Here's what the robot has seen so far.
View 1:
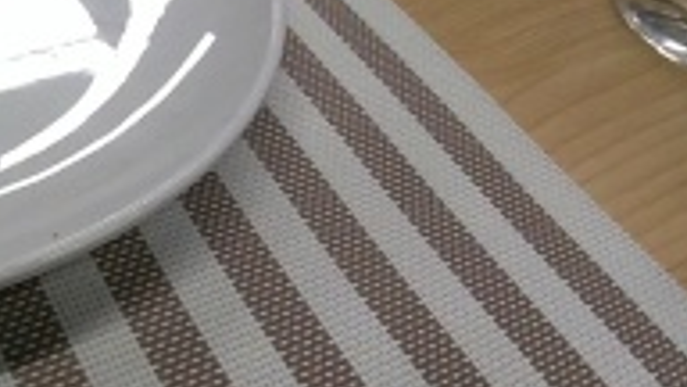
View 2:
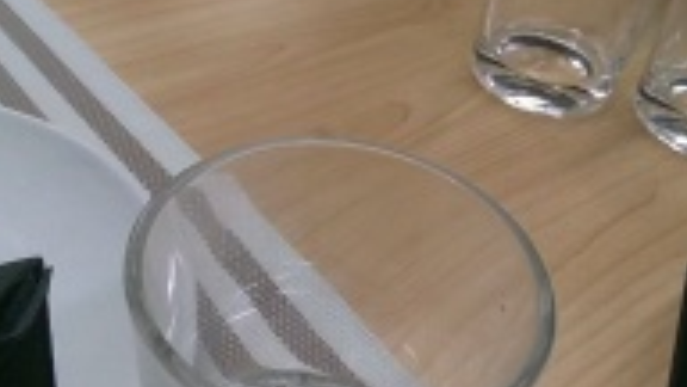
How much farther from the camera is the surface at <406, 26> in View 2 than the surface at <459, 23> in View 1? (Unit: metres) 0.150 m.
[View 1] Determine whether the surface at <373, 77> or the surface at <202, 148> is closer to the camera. The surface at <202, 148>.
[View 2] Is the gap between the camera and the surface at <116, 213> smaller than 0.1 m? No.
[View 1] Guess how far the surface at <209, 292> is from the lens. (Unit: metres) 0.152 m.
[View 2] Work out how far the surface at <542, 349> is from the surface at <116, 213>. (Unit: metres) 0.152 m.
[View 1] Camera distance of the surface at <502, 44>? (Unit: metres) 0.236 m.
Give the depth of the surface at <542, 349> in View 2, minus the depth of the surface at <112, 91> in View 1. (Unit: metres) -0.056 m.
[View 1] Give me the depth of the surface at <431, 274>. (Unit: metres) 0.168 m.
